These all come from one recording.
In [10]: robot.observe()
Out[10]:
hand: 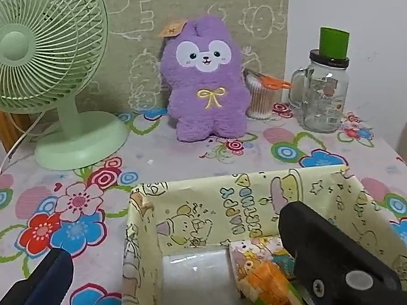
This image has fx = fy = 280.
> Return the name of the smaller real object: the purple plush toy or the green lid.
green lid
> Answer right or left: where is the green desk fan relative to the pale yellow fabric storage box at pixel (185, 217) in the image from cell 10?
left
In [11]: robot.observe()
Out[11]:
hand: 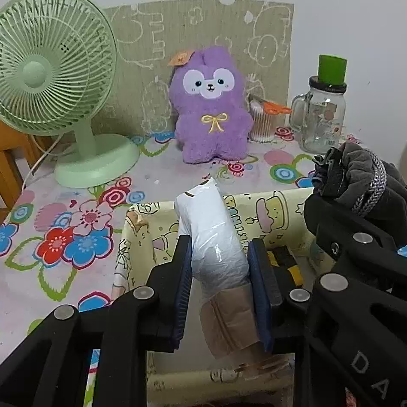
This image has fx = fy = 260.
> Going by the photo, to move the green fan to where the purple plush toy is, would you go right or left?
right
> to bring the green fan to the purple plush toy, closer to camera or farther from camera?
farther
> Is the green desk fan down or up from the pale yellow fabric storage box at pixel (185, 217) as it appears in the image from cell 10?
up
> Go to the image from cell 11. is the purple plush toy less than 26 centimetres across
Yes.
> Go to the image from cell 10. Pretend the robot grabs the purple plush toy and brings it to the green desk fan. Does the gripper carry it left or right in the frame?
left
